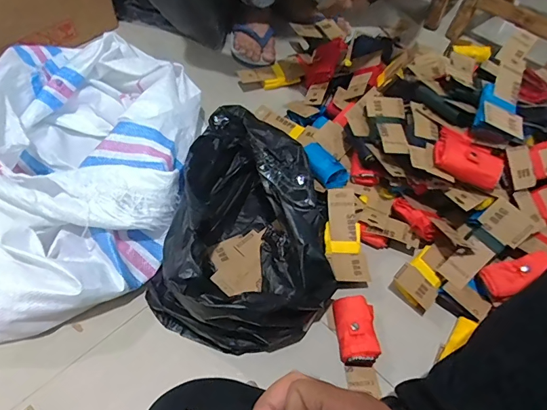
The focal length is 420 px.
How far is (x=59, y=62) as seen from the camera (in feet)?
2.754

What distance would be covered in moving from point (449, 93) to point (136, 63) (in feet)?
2.042

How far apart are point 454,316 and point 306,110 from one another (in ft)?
1.637

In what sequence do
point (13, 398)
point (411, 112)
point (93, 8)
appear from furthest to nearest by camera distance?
point (93, 8)
point (411, 112)
point (13, 398)

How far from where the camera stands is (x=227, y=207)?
77.1 centimetres

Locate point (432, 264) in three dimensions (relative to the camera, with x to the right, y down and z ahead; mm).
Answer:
(268, 101, 716)

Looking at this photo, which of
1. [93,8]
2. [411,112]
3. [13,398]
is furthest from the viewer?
[93,8]

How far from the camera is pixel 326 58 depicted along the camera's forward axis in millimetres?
900

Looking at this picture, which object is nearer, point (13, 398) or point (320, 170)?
point (13, 398)

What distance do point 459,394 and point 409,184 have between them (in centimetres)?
35.7

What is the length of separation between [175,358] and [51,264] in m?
0.223

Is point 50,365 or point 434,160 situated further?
point 434,160

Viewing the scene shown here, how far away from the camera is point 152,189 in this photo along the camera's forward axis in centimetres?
63.6

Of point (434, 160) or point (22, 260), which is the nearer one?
point (22, 260)

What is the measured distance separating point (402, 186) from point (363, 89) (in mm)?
237

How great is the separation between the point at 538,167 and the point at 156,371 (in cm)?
69.3

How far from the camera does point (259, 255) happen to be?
711 mm

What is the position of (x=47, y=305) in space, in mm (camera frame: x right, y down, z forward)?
(-312, 139, 557)

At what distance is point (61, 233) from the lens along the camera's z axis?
0.606 meters

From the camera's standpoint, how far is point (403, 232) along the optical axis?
0.738m

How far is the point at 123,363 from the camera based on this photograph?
0.597 m

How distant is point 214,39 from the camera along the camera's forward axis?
1.067 meters

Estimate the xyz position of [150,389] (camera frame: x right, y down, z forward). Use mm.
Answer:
(-176, 262, 577)
